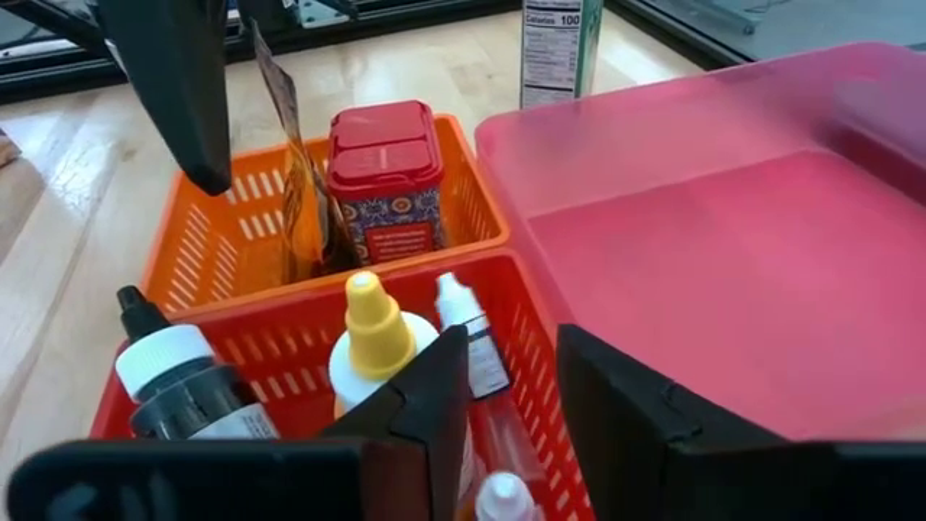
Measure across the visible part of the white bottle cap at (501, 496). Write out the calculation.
Physical size ≈ 1.4 cm
Endpoints: (478, 496), (530, 496)
Size in pixels = 530 − 478 = 52 px
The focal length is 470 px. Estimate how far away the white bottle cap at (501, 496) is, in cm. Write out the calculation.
Distance = focal length × physical size / size in pixels = 470 × 1.4 / 52 = 12.7 cm
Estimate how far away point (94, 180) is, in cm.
34.9
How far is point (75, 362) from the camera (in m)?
0.23
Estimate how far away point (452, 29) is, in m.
0.51
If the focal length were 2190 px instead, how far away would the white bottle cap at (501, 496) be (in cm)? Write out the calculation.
Distance = focal length × physical size / size in pixels = 2190 × 1.4 / 52 = 59.0 cm
